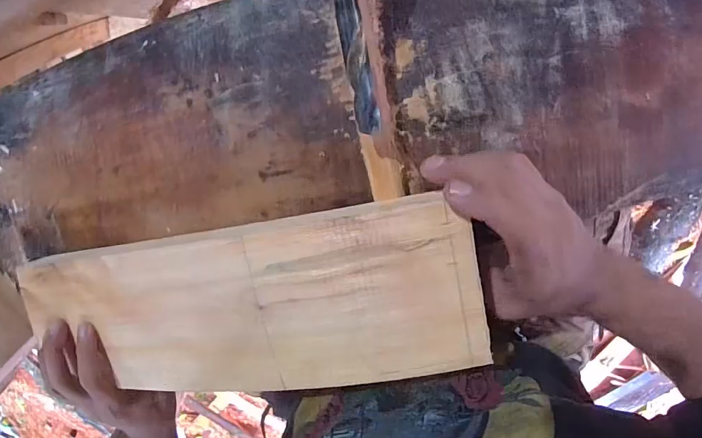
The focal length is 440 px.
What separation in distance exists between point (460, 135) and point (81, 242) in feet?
1.15

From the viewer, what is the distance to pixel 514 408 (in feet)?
0.88

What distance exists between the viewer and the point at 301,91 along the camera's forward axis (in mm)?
304

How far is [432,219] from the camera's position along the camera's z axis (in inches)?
10.14

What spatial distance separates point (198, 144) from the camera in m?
0.32

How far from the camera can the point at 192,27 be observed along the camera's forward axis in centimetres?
29.0

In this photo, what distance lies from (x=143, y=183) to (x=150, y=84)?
0.08m

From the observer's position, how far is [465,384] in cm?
30.9

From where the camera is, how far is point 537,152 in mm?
306

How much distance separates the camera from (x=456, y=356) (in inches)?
10.56

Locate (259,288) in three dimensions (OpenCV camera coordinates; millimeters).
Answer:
(-60, 45, 279)

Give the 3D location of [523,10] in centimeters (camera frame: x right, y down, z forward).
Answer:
(12.1, -15.0, 27.2)

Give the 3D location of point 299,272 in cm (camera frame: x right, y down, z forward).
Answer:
(-3.3, 3.3, 27.4)

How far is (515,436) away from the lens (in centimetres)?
24.5

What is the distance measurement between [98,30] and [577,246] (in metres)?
1.12
